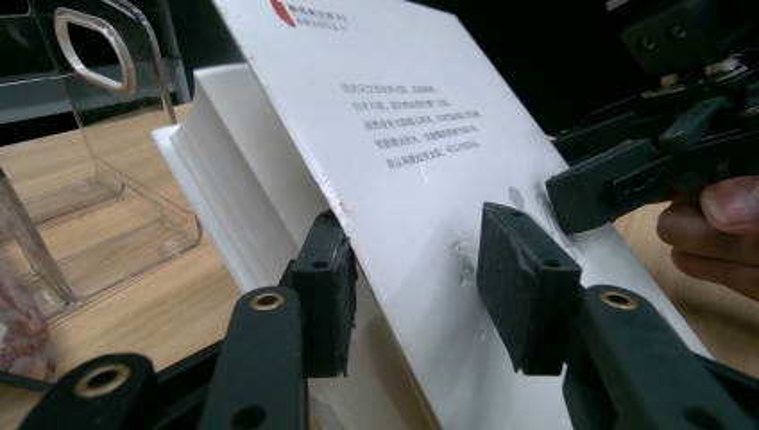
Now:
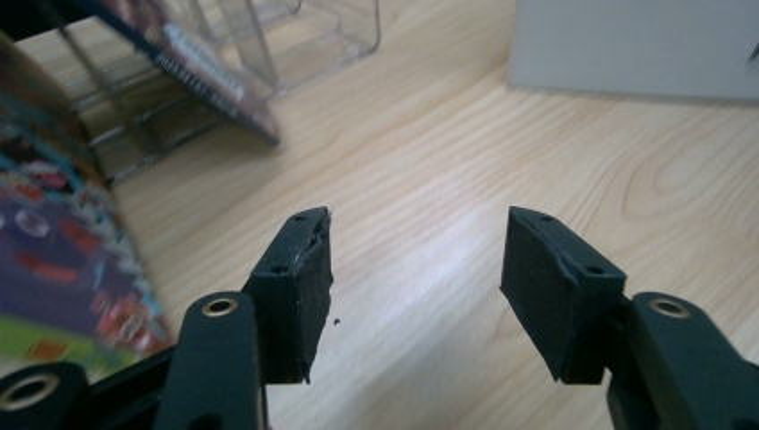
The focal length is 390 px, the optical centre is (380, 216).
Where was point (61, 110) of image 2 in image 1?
out of view
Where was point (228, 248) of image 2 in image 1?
out of view
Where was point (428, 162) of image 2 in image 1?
hidden
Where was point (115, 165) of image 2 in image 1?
out of view
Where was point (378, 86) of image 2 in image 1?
[193, 292]
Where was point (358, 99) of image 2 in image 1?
[168, 309]
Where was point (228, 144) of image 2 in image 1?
out of view
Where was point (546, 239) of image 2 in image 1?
on the gripper
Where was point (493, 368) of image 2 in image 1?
out of view
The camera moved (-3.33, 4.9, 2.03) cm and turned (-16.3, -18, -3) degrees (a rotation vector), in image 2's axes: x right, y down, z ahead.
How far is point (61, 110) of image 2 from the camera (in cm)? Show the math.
In image 1: out of view, so can't triangulate
Depth by eye ≈ 22.7 cm
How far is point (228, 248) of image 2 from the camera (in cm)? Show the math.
In image 1: out of view, so can't triangulate
Depth by eye ≈ 16.7 cm
